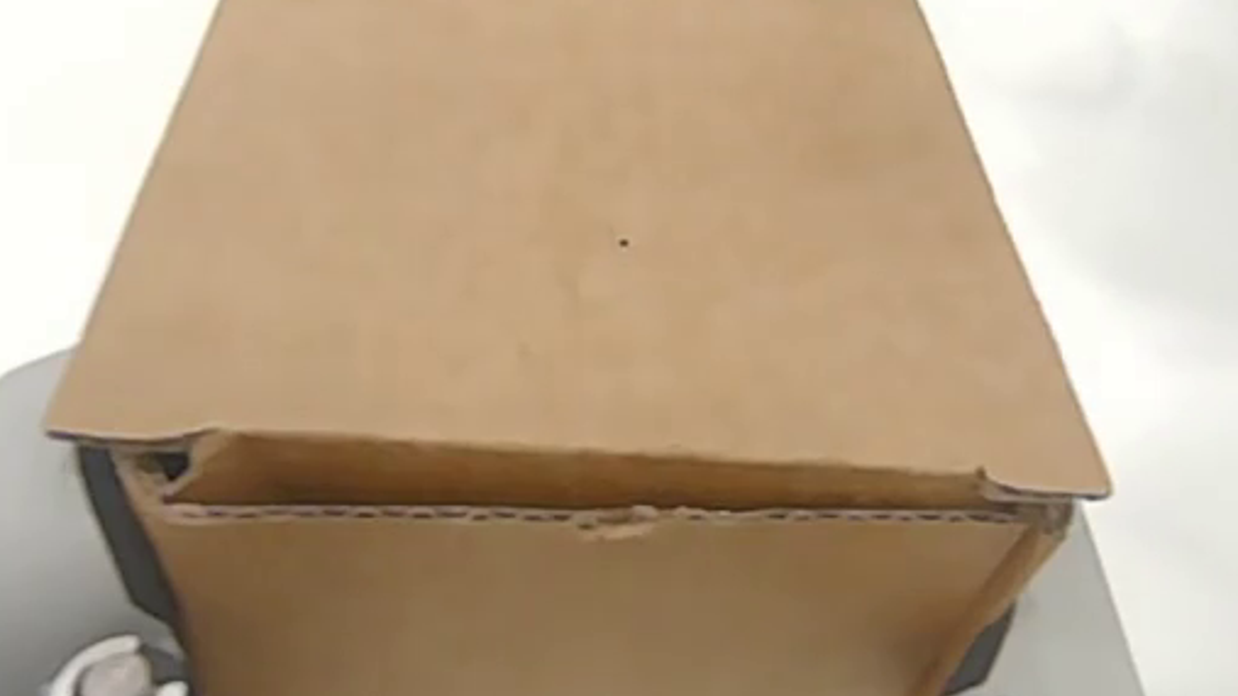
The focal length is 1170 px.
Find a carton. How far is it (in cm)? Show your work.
Pixel: (565, 379)
Edges: (53, 403), (1099, 465)
Size in pixels = sqrt((1099 - 53)^2 + (465 - 403)^2) = 1048 px
Physical size: about 8.0 cm
Distance from the camera = focal length * physical size / size in pixels = 1170 * 8.0 / 1048 = 8.9 cm
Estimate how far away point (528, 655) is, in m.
0.102
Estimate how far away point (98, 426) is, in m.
0.086
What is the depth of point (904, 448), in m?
0.089
